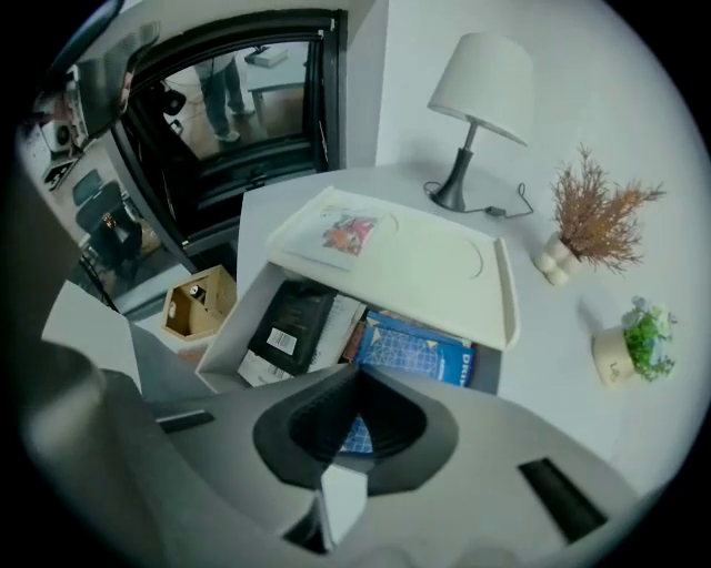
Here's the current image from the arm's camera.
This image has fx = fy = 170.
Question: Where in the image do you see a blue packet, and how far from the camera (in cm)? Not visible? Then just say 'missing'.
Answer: column 418, row 346, 13.5 centimetres

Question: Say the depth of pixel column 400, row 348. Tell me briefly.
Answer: 13.3 centimetres or so.

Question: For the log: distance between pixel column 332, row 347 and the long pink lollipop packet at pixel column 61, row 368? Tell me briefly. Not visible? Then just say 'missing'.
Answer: missing

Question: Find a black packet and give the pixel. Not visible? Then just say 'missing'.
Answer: column 292, row 323

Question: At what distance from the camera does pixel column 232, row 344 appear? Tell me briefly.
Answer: Its depth is about 13.0 centimetres.

